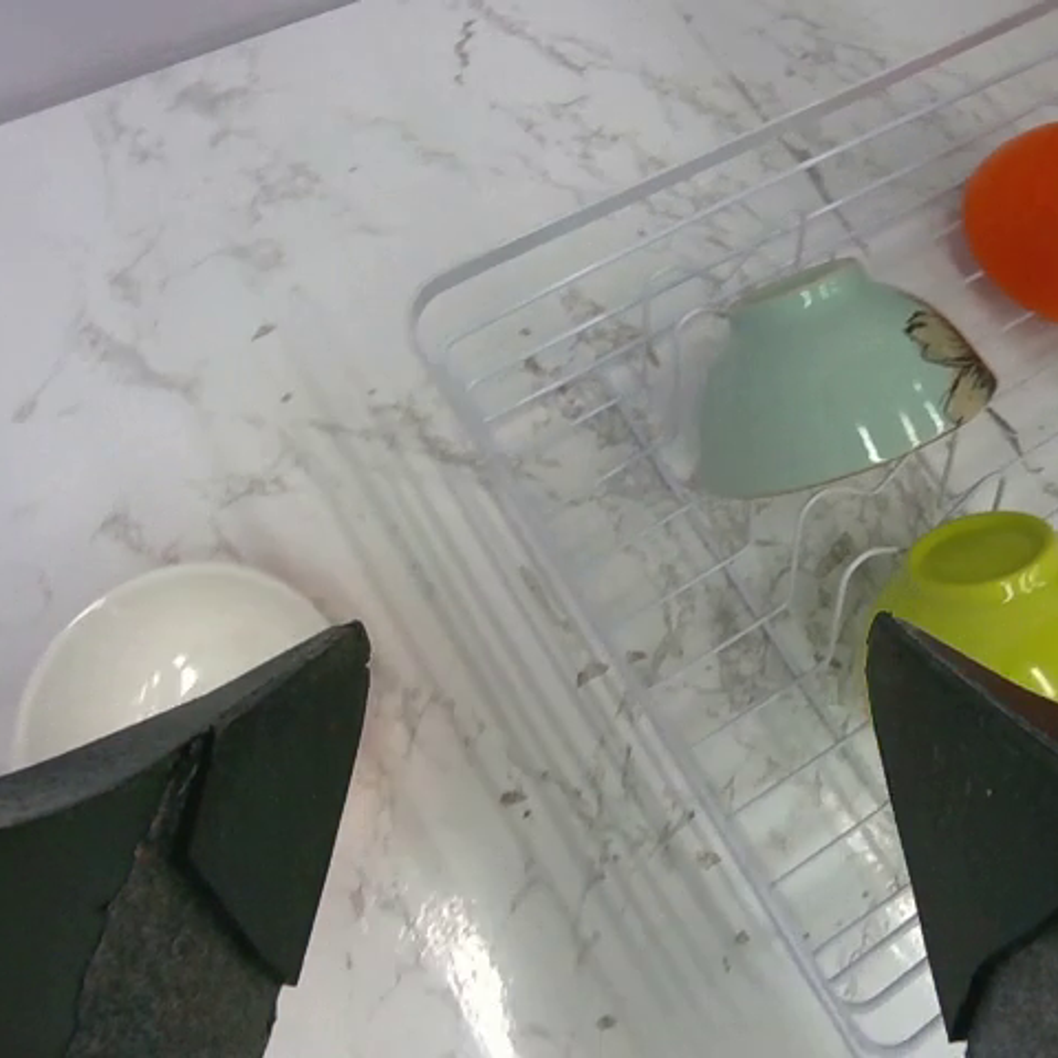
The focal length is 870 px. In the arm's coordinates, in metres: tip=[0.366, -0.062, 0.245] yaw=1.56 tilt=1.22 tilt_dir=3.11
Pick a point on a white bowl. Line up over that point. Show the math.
White bowl: at (175, 633)
Where the gripper would land: (592, 760)
Error right in the image ~ -0.168 m
Error up in the image ~ 0.045 m
Image right, in the arm's axes = (cos(yaw), sin(yaw)) = (cos(1.56), sin(1.56)) = (0.011, 1.000)
Image up, in the arm's axes = (-sin(yaw), cos(yaw)) = (-1.000, 0.011)
Move = error right * image right + error up * image up = -0.168 * (0.011, 1.000) + 0.045 * (-1.000, 0.011) = (-0.047, -0.168) m
Target = tip + move = (0.366, -0.062) + (-0.047, -0.168) = (0.319, -0.230) m
Length of the move = sqrt((-0.047)**2 + (-0.168)**2) = 0.174 m
Lined up before moving (within 0.02 m)? 0.174 >= 0.02, so no
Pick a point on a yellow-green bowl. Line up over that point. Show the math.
Yellow-green bowl: at (1006, 589)
Where the gripper would land: (592, 760)
Error right in the image ~ 0.136 m
Error up in the image ~ 0.045 m
Image right, in the arm's axes = (cos(yaw), sin(yaw)) = (cos(1.56), sin(1.56)) = (0.011, 1.000)
Image up, in the arm's axes = (-sin(yaw), cos(yaw)) = (-1.000, 0.011)
Move = error right * image right + error up * image up = 0.136 * (0.011, 1.000) + 0.045 * (-1.000, 0.011) = (-0.044, 0.136) m
Target = tip + move = (0.366, -0.062) + (-0.044, 0.136) = (0.322, 0.074) m
Length of the move = sqrt((-0.044)**2 + 0.136**2) = 0.143 m
Lined up before moving (within 0.02 m)? 0.143 >= 0.02, so no
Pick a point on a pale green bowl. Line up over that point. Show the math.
Pale green bowl: at (840, 373)
Where the gripper would land: (592, 760)
Error right in the image ~ 0.084 m
Error up in the image ~ 0.121 m
Image right, in the arm's axes = (cos(yaw), sin(yaw)) = (cos(1.56), sin(1.56)) = (0.011, 1.000)
Image up, in the arm's axes = (-sin(yaw), cos(yaw)) = (-1.000, 0.011)
Move = error right * image right + error up * image up = 0.084 * (0.011, 1.000) + 0.121 * (-1.000, 0.011) = (-0.120, 0.085) m
Target = tip + move = (0.366, -0.062) + (-0.120, 0.085) = (0.246, 0.023) m
Length of the move = sqrt((-0.120)**2 + 0.085**2) = 0.147 m
Lined up before moving (within 0.02 m)? 0.147 >= 0.02, so no
